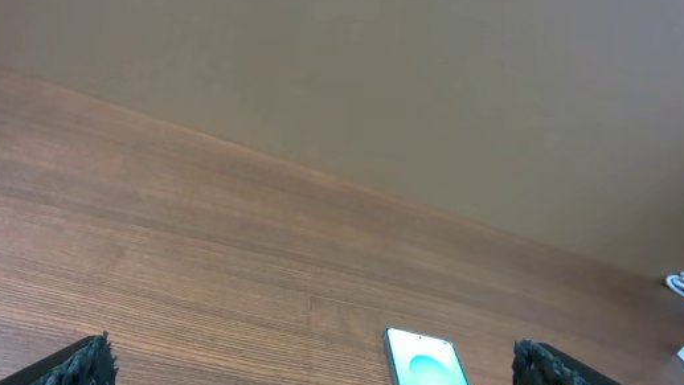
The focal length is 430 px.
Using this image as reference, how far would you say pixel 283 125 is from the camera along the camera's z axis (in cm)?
60.3

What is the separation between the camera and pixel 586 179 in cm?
69.6

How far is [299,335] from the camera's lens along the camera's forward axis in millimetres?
343

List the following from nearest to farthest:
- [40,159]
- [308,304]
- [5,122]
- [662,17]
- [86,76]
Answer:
[308,304] < [40,159] < [5,122] < [86,76] < [662,17]

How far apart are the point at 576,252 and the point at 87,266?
29.69 inches

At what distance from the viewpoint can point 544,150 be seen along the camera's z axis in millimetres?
664

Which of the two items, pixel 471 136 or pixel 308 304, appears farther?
pixel 471 136

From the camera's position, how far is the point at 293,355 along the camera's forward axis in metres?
0.32

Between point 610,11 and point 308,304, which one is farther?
point 610,11

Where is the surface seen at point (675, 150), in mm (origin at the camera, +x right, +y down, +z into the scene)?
(516, -65, 687)

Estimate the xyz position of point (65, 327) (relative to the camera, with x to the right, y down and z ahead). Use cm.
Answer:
(-18.0, 8.7, 26.4)

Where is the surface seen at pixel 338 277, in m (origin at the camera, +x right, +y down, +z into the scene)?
(-0.005, 0.086, 0.433)

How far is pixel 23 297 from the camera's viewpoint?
271 mm

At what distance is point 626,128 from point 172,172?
64.8 cm

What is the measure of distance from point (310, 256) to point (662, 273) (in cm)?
72.4

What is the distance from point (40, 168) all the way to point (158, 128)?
0.18 meters

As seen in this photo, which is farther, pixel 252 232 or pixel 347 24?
pixel 347 24

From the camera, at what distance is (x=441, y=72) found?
59.2 centimetres

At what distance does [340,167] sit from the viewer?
0.64m

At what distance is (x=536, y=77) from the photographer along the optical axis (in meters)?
0.61

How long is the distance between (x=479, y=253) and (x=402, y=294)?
0.21 metres

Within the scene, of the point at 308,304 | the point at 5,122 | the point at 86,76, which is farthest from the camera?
the point at 86,76

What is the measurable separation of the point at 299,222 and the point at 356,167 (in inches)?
7.18
